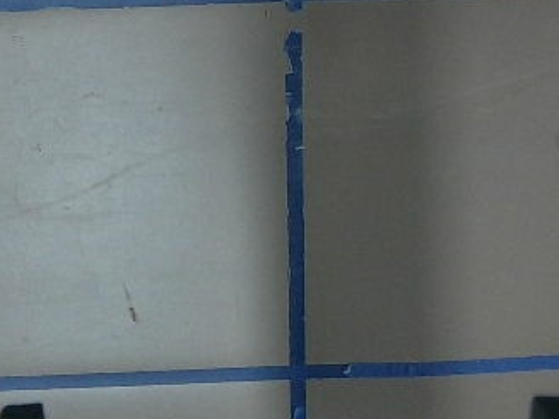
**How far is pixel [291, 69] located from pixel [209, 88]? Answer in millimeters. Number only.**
49

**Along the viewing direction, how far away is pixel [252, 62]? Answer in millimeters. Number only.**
456

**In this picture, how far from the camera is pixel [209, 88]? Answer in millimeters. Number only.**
459

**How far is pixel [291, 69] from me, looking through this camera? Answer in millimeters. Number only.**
459

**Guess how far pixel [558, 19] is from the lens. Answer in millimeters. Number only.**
462

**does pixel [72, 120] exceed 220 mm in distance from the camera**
yep

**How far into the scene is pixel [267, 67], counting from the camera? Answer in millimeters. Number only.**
458

